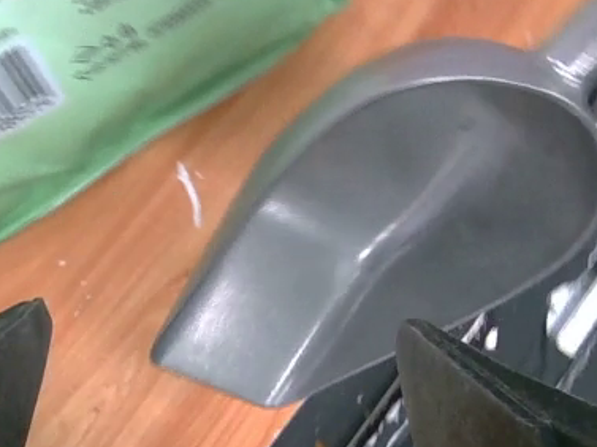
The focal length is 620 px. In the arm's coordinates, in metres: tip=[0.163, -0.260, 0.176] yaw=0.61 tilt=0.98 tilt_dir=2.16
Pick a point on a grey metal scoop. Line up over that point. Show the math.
Grey metal scoop: at (447, 175)
Where the gripper would land: (218, 322)
Offset right in the picture ~ 0.061 m
Offset up in the picture ~ 0.042 m
Picture right, in the arm's axes = (cos(yaw), sin(yaw)) = (cos(0.61), sin(0.61)) = (0.820, 0.573)
Picture up, in the arm's axes = (-sin(yaw), cos(yaw)) = (-0.573, 0.820)
Move = offset right * picture right + offset up * picture up = 0.061 * (0.820, 0.573) + 0.042 * (-0.573, 0.820) = (0.026, 0.069) m
Target = tip + move = (0.163, -0.260) + (0.026, 0.069) = (0.189, -0.191) m
Distance to move = sqrt(0.026**2 + 0.069**2) = 0.074 m
Lined up before the move (within 0.02 m)? 0.074 >= 0.02, so no
